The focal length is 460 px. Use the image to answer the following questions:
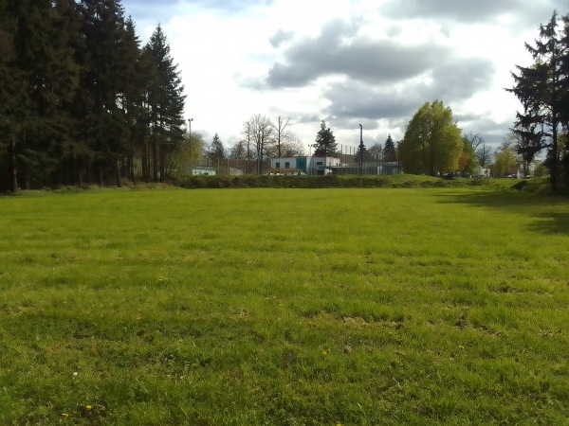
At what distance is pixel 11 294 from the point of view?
7.09m

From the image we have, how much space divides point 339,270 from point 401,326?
10.6 ft

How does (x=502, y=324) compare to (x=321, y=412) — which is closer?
(x=321, y=412)

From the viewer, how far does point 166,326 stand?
223 inches

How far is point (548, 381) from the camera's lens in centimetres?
416

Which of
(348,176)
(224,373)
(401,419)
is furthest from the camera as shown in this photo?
(348,176)

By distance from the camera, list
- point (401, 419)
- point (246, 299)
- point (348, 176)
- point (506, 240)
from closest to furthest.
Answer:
point (401, 419) < point (246, 299) < point (506, 240) < point (348, 176)

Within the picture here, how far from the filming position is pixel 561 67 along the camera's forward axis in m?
35.0

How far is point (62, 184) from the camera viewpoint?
145 feet

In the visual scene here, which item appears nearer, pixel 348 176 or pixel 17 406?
pixel 17 406

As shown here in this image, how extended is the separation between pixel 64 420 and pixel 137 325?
2.04 metres

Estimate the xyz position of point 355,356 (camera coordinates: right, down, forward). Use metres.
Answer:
(0.73, 1.48, 4.73)

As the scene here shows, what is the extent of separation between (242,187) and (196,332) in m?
54.2

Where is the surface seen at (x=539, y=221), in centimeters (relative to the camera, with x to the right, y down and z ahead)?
(933, 30, 1678)

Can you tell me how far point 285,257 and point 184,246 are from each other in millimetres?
2884

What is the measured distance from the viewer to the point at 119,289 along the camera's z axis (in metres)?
7.43

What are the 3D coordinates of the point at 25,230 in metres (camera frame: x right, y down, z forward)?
(-8.13, 0.55, 14.35)

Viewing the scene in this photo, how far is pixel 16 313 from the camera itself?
6215 mm

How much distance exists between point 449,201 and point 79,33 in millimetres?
35443

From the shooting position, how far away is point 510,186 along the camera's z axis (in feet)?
152

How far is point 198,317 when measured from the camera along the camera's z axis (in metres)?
5.95

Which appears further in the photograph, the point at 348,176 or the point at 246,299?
the point at 348,176

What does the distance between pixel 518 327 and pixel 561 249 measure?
21.2ft
